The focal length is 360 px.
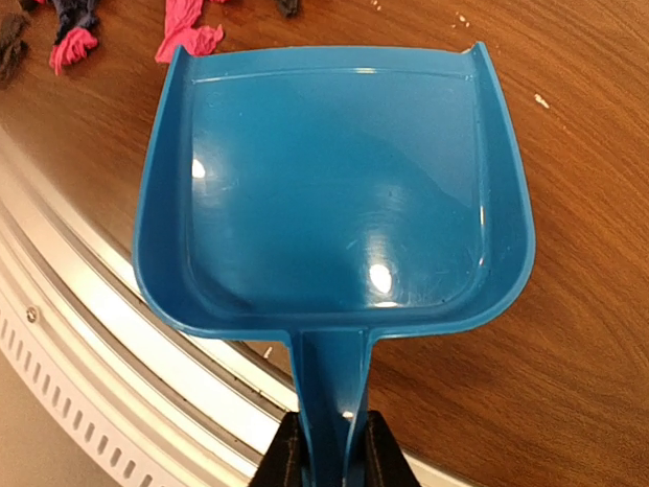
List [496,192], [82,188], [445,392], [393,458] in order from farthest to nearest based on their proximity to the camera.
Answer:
[82,188] > [445,392] > [496,192] > [393,458]

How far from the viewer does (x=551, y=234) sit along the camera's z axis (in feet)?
0.47

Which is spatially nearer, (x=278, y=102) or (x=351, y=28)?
(x=278, y=102)

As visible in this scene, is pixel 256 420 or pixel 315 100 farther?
pixel 256 420

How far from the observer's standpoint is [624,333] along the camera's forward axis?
0.14m

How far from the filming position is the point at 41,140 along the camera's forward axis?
0.595ft

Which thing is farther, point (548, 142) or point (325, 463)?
point (548, 142)

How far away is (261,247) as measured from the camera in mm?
111

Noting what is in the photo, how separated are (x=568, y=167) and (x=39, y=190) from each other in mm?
310

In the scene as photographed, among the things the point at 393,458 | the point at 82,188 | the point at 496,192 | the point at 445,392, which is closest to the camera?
the point at 393,458

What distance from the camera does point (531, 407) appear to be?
140 mm

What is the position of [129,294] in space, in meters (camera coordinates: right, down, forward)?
(-0.102, 0.027, 0.165)

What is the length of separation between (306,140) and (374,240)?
0.134 feet

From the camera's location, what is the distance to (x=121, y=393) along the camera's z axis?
0.527 feet

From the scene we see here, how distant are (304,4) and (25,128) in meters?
0.21

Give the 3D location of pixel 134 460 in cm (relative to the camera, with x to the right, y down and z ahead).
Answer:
(-10.9, 12.5, 15.7)

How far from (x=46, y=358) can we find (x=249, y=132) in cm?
19.2

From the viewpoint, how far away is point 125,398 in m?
0.16

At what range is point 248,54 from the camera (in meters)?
0.12

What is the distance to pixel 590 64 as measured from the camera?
0.481ft

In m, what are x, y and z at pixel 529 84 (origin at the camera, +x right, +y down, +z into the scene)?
(0.107, -0.083, 0.150)

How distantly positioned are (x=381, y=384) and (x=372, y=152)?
10.0cm

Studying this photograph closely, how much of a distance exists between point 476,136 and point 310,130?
0.06m
